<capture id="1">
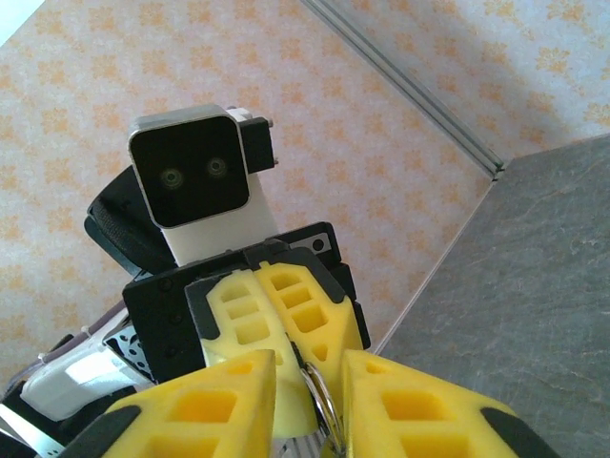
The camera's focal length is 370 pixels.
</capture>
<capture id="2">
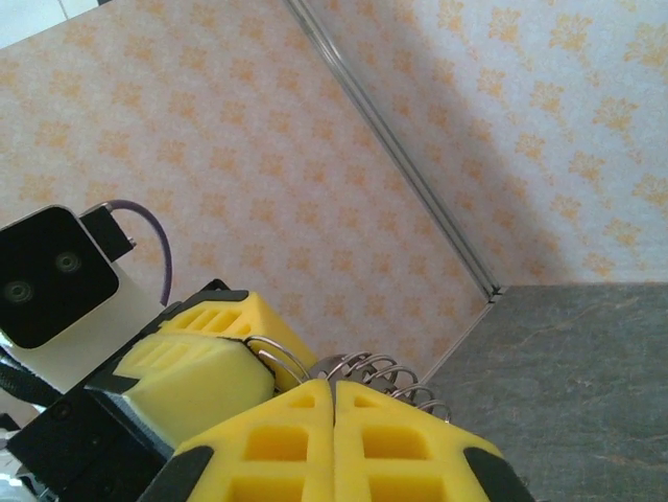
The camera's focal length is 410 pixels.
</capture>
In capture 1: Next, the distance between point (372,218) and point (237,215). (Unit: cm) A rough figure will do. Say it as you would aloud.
seventy centimetres

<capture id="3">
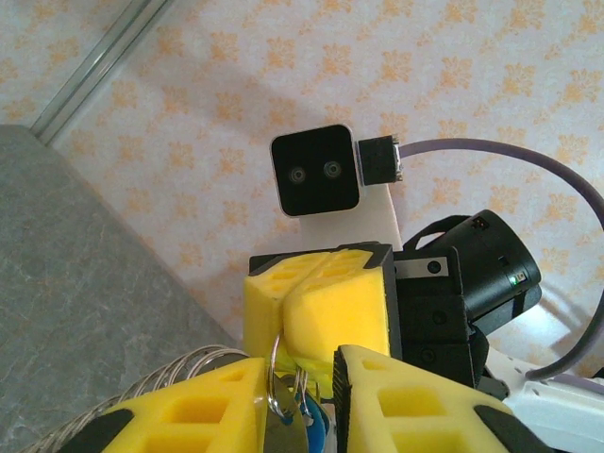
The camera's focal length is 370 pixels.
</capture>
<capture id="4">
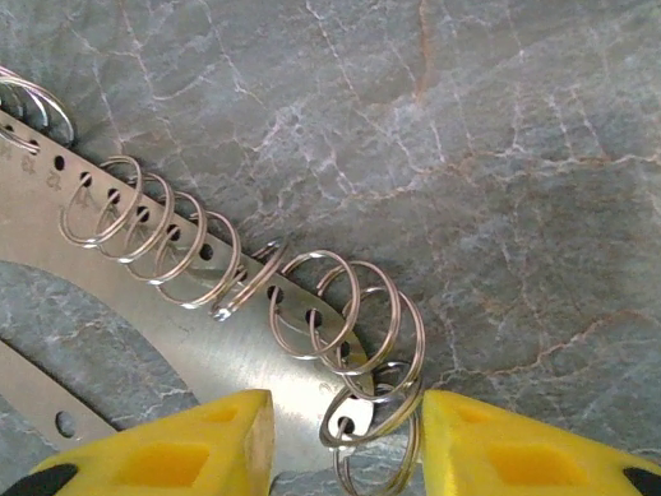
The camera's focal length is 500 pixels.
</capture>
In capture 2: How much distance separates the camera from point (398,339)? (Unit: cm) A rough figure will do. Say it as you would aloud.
ninety centimetres

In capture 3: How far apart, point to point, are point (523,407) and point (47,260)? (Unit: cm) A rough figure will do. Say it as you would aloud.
fifty-five centimetres

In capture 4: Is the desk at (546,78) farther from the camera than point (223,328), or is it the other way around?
point (223,328)

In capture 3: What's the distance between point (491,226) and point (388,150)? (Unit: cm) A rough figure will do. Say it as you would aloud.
ten centimetres

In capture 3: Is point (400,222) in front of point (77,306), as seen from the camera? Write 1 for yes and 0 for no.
0

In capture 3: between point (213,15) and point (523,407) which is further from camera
point (213,15)

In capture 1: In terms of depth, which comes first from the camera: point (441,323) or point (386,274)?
point (441,323)

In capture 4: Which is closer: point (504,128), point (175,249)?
point (504,128)

